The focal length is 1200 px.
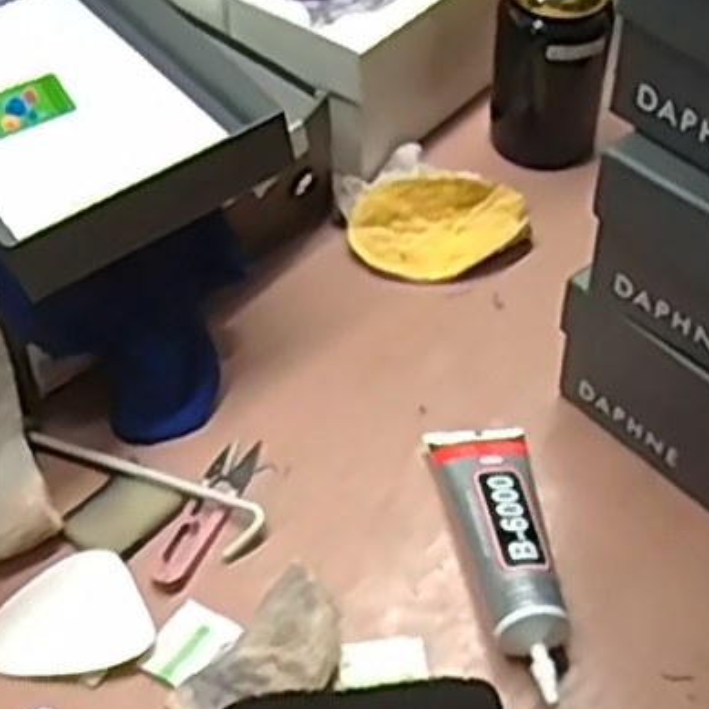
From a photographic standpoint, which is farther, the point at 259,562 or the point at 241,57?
the point at 241,57

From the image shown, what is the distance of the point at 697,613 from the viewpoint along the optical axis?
0.617 metres

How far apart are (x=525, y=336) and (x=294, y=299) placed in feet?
0.487

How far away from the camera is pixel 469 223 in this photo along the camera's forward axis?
78.8cm

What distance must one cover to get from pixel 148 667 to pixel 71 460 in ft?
0.448

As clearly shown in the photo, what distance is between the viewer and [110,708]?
58.5 centimetres

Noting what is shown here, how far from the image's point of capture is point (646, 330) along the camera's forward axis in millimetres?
608

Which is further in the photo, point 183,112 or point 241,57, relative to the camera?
point 241,57

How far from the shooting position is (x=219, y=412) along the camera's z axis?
2.308ft

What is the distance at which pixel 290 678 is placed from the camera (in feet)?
1.889

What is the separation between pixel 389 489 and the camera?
0.670m

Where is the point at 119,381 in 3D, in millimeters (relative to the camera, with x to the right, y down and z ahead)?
(-132, 15, 679)

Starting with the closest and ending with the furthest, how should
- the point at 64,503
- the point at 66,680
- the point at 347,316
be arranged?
the point at 66,680 → the point at 64,503 → the point at 347,316

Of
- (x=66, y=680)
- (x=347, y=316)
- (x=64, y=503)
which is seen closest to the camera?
(x=66, y=680)

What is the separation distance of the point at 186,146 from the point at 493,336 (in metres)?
0.221

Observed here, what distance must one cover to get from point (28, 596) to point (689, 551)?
351mm

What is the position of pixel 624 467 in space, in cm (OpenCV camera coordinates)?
(15.6, 6.5, 68.4)

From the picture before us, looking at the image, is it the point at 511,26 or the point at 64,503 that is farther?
the point at 511,26

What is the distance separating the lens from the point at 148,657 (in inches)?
23.67

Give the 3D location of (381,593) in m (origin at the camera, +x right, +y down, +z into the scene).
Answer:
(0.014, 0.124, 0.623)

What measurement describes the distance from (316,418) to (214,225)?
0.127 meters

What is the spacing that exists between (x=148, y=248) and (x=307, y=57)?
20.3 centimetres

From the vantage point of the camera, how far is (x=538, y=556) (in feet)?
1.971
